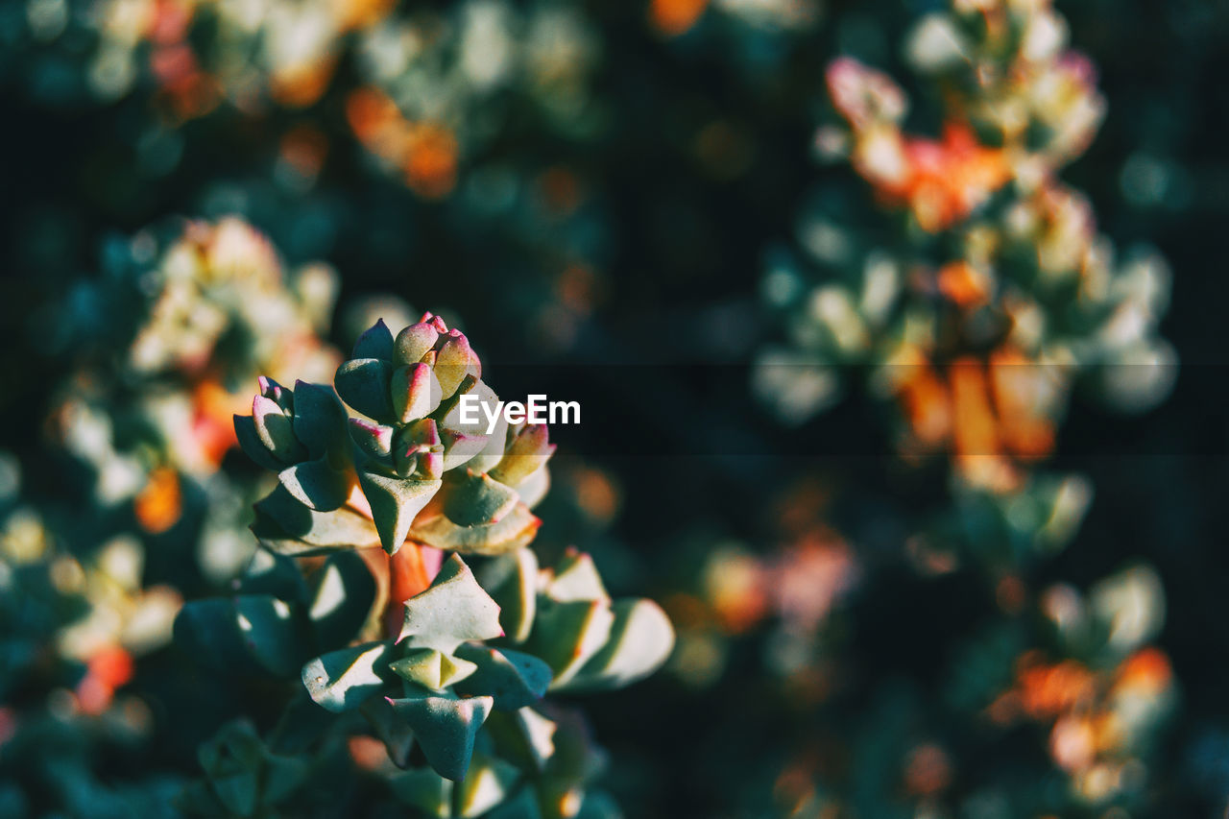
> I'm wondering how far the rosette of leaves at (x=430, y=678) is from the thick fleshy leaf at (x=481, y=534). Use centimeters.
About 1.9 cm.
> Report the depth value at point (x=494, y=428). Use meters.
Roughly 0.173 m from the viewpoint.
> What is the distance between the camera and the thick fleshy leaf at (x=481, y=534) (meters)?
Looks like 0.179 m.
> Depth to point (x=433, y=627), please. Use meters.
That's 0.172 m.
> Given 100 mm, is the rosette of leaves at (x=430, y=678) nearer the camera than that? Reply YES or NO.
NO.
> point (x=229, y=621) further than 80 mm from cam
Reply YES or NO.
YES.
